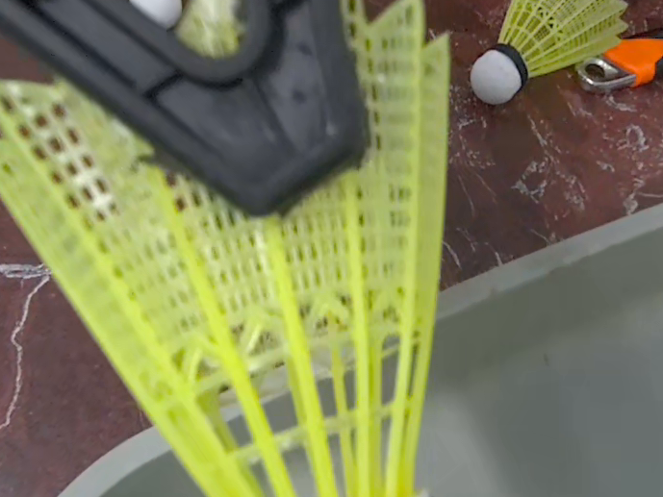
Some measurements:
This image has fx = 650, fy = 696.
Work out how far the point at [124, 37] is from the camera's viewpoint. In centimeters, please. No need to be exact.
The depth is 6 cm.
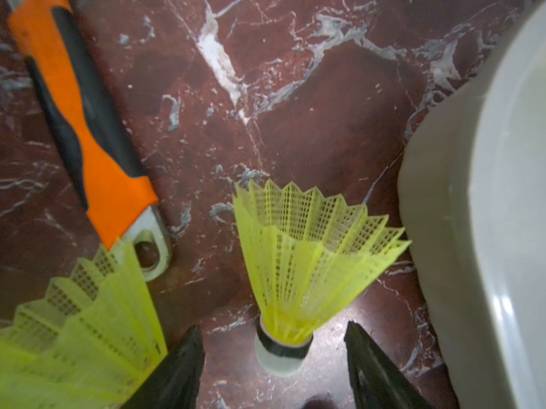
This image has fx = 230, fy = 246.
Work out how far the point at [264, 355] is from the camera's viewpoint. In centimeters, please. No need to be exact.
The depth is 10 cm.
